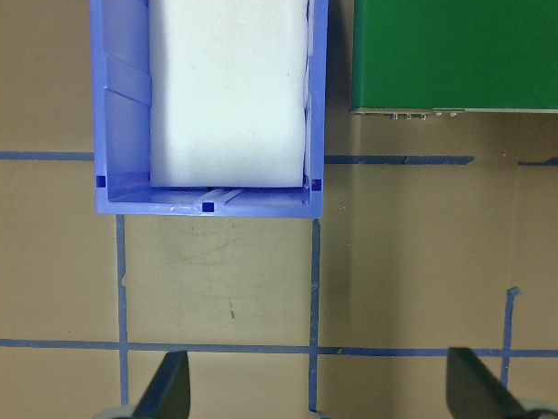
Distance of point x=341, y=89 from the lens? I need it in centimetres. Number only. 48.7
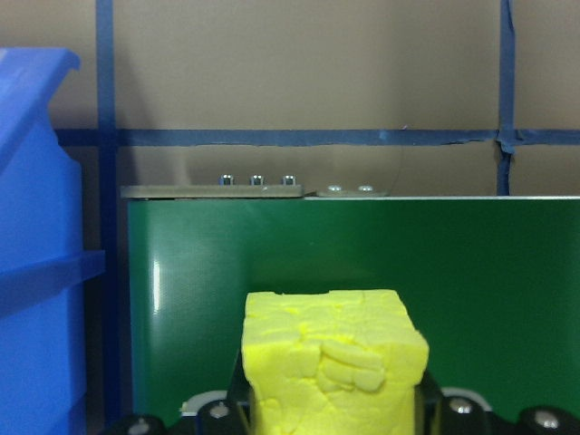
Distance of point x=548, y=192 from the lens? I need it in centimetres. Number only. 25.7
